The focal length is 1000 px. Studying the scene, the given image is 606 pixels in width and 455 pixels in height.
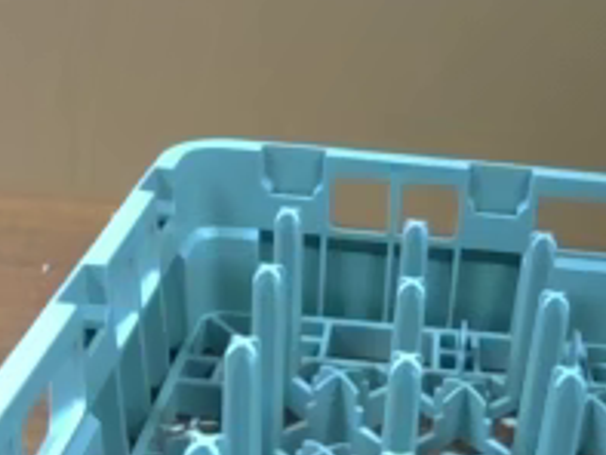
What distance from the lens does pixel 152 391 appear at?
42.0cm

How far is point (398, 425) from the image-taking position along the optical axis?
394mm

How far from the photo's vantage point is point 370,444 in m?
0.400

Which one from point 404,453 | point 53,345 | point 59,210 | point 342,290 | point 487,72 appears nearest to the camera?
point 53,345

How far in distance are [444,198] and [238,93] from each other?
186mm

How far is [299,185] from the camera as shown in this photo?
0.465m

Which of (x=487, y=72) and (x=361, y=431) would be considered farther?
(x=487, y=72)

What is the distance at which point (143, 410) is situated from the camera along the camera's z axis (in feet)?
1.316

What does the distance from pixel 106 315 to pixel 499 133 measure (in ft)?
1.024

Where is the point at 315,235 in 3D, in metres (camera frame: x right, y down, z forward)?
(0.007, 0.004, 0.470)

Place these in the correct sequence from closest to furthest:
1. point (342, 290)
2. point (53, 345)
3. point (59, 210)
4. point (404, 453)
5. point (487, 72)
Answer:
point (53, 345) < point (404, 453) < point (342, 290) < point (487, 72) < point (59, 210)

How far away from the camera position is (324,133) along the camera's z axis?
60.4cm

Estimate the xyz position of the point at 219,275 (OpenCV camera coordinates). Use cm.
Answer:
(-3.7, 2.3, 47.8)

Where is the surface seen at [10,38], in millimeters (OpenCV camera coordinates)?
(-167, -110, 612)

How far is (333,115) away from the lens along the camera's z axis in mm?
598

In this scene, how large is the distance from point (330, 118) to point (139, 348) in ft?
0.817

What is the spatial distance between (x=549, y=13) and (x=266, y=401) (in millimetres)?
289

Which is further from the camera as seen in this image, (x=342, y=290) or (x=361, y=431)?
(x=342, y=290)

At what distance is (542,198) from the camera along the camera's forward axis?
45.1 cm

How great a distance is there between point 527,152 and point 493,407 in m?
0.212

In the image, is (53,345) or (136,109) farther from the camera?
(136,109)

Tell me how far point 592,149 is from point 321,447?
0.292 metres

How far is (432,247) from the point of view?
464mm
